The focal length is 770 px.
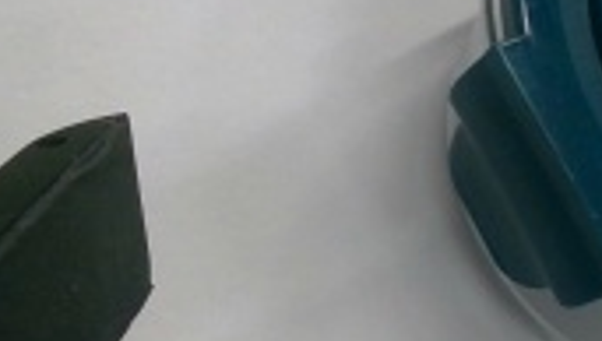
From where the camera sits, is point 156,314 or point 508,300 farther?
point 508,300

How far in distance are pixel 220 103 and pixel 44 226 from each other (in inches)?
4.56

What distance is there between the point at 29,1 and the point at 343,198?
0.091m

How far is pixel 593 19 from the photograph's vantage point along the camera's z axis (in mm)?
149

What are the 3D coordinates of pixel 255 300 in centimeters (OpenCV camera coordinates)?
(-1.0, 3.0, 17.6)

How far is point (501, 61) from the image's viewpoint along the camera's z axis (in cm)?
14.0

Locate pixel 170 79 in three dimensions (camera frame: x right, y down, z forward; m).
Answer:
(-0.032, -0.023, 0.196)

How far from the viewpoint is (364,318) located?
18.1 centimetres

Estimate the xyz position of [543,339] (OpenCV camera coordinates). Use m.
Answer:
(0.063, 0.044, 0.192)

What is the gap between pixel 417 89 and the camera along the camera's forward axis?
217mm

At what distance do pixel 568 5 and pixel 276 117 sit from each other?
0.081 metres

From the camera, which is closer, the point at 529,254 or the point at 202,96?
the point at 529,254

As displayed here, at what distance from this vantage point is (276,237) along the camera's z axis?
18.4 centimetres

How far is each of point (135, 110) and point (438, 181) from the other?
80mm

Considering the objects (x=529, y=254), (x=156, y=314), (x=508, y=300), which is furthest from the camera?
(x=508, y=300)

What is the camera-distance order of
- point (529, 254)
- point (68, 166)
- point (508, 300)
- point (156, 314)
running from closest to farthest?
point (68, 166), point (529, 254), point (156, 314), point (508, 300)

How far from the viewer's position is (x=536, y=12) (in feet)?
0.476

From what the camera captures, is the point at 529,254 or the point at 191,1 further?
the point at 191,1

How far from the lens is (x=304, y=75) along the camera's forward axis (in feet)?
0.682

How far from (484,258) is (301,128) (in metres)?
0.059

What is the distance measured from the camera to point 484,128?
0.477 feet

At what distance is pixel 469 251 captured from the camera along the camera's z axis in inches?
7.79

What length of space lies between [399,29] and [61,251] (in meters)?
0.158
